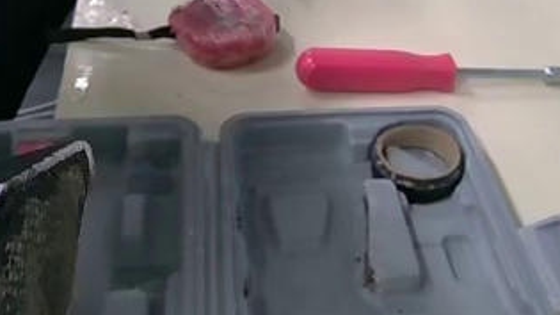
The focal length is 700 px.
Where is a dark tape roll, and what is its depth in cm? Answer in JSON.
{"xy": [424, 137], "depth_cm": 33.4}
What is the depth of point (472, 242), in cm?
28.6
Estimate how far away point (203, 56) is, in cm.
38.9
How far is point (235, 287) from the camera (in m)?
0.263
